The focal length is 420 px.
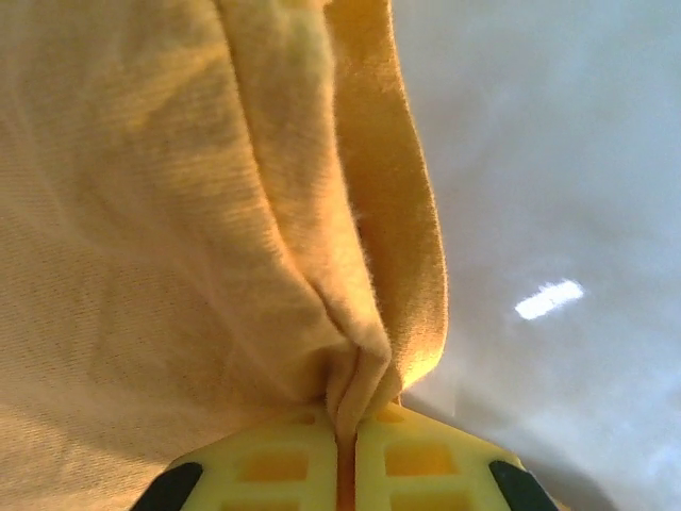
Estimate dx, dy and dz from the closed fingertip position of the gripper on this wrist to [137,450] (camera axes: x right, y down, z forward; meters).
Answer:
(-0.048, 0.010, 0.004)

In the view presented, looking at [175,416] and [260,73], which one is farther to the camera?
[175,416]

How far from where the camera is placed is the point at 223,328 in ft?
0.28

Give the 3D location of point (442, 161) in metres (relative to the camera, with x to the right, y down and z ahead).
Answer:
(0.018, -0.018, 0.076)

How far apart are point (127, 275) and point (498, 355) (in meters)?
0.08

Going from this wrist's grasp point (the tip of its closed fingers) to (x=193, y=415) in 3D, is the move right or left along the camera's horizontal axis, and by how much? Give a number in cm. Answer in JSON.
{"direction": "left", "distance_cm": 3.3}

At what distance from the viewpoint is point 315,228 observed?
71 mm

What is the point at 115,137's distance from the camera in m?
0.07

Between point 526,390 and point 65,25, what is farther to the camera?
point 526,390

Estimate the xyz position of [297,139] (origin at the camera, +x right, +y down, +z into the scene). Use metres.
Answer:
(-0.007, -0.019, 0.068)

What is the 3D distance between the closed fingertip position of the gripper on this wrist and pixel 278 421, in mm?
21

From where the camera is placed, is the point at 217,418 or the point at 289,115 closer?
the point at 289,115

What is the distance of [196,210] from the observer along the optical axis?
69 millimetres

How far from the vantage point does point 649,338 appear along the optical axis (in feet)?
0.27

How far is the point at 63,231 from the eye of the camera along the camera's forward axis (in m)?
0.08

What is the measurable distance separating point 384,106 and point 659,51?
4.5 centimetres

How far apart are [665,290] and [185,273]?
9.2 centimetres

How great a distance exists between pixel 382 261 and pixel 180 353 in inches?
1.85

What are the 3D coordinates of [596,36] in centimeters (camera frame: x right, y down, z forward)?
(4.2, -3.6, 6.7)

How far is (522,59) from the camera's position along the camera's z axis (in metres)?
0.07

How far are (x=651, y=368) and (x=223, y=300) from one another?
0.09 meters

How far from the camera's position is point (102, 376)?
8.8 centimetres

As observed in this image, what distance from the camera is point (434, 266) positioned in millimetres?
76

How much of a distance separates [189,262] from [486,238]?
56mm
